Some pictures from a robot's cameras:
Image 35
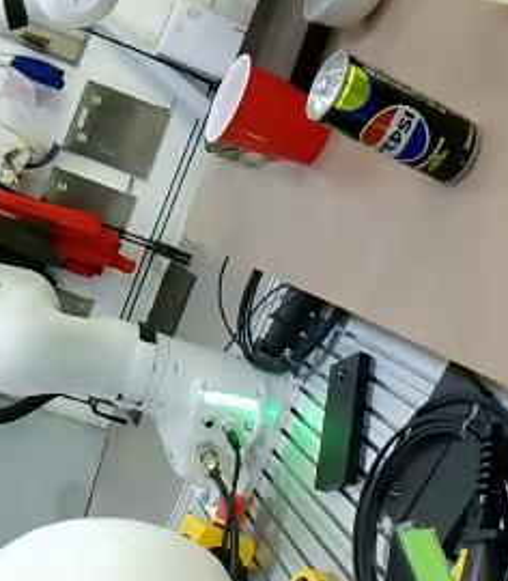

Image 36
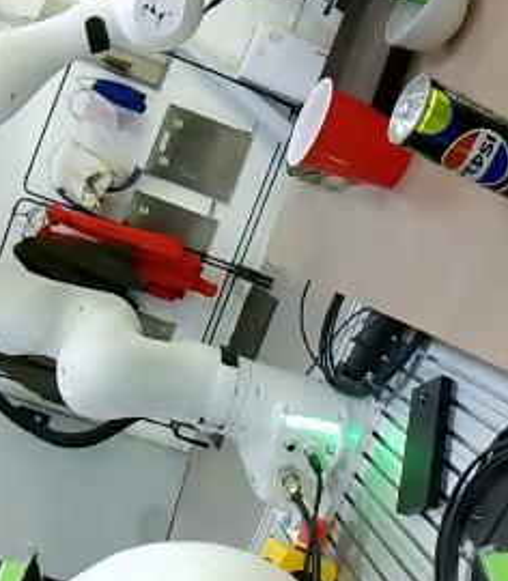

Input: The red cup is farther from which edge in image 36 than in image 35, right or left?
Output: Left
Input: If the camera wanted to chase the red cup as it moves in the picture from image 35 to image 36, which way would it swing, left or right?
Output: Right
